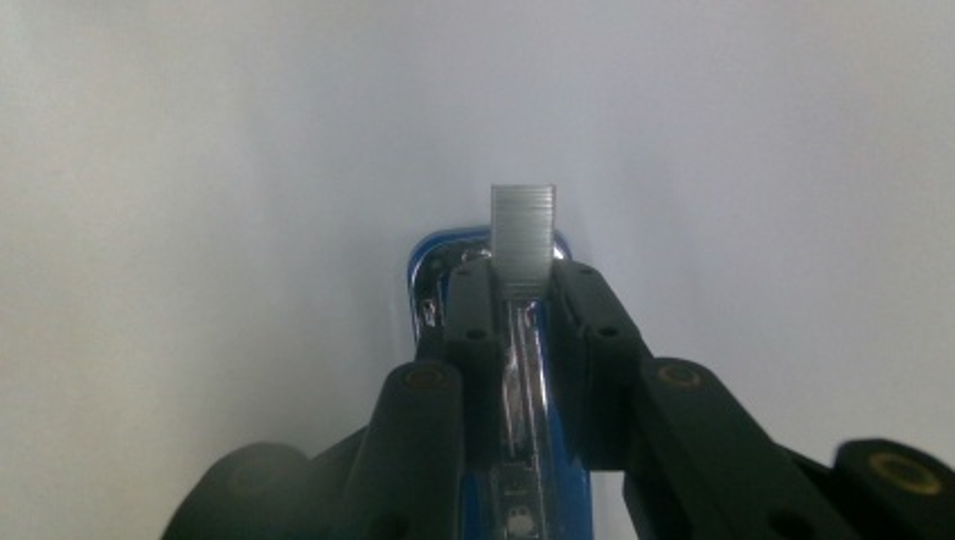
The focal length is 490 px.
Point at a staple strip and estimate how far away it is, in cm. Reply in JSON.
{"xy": [523, 232], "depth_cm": 10.0}
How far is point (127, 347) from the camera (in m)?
0.180
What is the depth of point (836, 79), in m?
0.173
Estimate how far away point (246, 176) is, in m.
0.176
